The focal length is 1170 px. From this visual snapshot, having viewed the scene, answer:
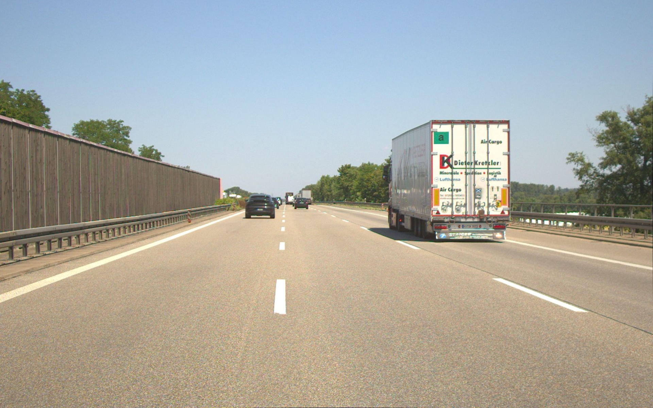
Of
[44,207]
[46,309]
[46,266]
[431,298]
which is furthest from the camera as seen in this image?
[44,207]

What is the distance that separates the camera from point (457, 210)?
36.9 metres

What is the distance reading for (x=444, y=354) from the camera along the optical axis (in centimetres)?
1095

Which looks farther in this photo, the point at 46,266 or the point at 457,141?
the point at 457,141

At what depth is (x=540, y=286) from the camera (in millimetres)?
18885

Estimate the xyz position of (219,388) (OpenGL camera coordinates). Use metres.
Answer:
(-0.82, -1.46, -9.08)

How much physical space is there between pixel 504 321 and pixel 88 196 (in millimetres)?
27076

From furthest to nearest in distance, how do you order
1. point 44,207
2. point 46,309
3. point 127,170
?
point 127,170, point 44,207, point 46,309

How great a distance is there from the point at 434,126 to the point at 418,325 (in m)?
26.8

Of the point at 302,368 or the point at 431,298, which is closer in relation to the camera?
the point at 302,368

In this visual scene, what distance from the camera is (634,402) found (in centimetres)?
840

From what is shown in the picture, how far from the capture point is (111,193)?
4386 cm

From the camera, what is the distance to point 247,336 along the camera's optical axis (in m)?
12.3

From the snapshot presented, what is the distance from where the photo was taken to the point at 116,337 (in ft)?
40.3

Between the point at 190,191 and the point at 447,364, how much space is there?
6648 centimetres

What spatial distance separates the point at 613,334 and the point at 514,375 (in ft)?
10.4

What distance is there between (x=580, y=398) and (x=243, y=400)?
97.2 inches

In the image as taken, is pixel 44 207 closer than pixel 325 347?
No

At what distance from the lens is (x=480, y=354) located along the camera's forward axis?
10878 millimetres

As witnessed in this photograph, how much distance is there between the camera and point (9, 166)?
92.7 feet

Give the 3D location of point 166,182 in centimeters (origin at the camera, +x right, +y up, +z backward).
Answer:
(-840, 90, -6206)

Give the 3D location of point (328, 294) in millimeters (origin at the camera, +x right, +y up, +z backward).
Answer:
(59, -1410, -17430)

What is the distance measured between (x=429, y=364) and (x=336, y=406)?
2.32m
